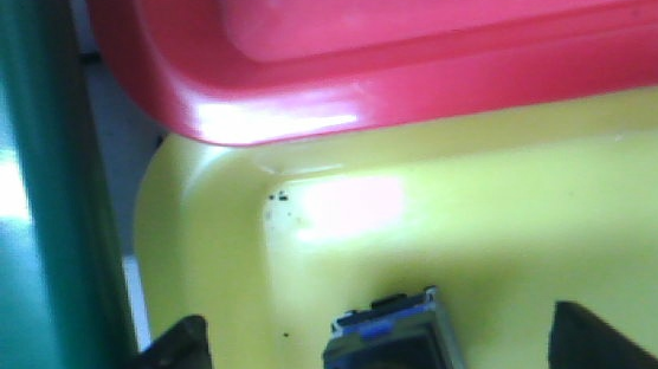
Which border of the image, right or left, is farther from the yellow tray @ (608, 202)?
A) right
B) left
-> B
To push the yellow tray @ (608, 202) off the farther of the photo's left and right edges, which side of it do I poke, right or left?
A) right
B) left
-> A
